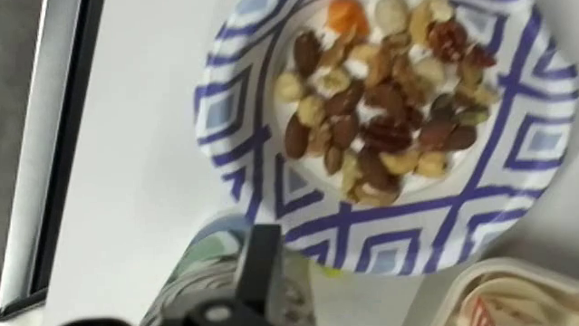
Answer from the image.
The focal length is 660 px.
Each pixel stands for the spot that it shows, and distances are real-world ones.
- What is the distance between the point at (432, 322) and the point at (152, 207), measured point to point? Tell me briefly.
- Estimated: 15.4 cm.
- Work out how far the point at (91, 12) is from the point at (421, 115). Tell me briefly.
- Roughly 16.6 cm in a straight line.
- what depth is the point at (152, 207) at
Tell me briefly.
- Somewhere near 34.2 cm.
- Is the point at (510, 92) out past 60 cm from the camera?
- no
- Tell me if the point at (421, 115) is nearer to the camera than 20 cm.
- no
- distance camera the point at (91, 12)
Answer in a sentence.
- The camera is 33.0 cm from the point at (91, 12).
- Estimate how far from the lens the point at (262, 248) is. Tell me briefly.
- Around 14.3 cm.
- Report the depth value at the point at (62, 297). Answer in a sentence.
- I'd say 36.9 cm.
